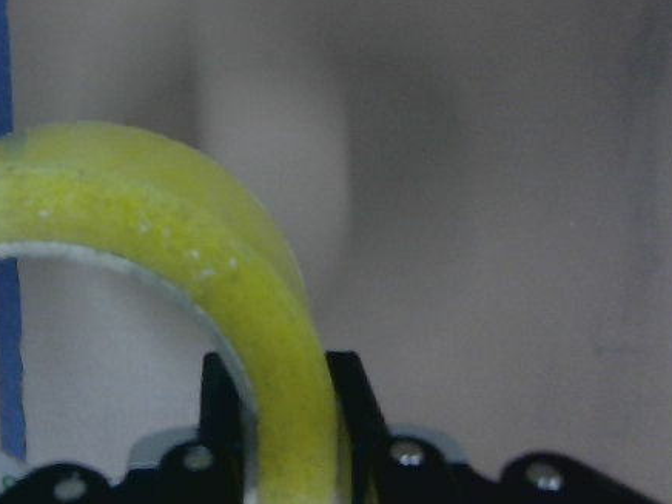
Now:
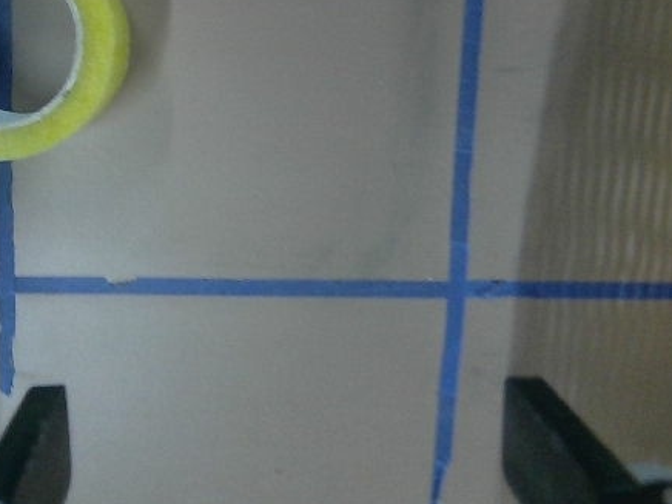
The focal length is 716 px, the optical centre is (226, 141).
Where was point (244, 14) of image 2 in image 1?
[350, 121]
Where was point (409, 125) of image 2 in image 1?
[609, 282]
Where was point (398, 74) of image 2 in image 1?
[591, 205]
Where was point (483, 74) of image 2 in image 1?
out of view
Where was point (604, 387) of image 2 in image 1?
out of view
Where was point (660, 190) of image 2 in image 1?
out of view
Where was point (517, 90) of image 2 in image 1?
out of view
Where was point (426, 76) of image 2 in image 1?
[635, 207]
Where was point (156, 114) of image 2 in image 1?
hidden
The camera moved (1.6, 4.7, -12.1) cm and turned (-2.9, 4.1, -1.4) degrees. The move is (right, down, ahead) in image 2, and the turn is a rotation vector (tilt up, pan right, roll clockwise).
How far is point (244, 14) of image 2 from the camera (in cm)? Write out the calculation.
Match in image 1: (350, 121)
Lens distortion: small
Without the rotation = (350, 121) rotated by (2.9, -4.1, 1.4) degrees = (299, 87)
Parallax in y = 87 - 14 = 73 px
Pixels from centre = 87 - 141 = -54 px
Depth = (focal length * move down - pixels from centre * move ahead) / parallax = (716 * 4.7 - (-54) * (-12.1)) / 73 = (3365.2 - 653.4) / 73 = 2711.8 / 73 = 37.1 cm
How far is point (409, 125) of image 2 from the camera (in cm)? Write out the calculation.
Match in image 1: (609, 282)
Lens distortion: small
Without the rotation = (609, 282) rotated by (2.9, -4.1, 1.4) degrees = (540, 249)
Parallax in x = 540 - 409 = 131 px
Pixels from centre = 540 - 226 = 314 px
Depth = (focal length * move right - pixels from centre * move ahead) / parallax = (716 * 1.6 - 314 * (-12.1)) / 131 = (1145.6 - (-3799.4)) / 131 = 4945 / 131 = 37.7 cm
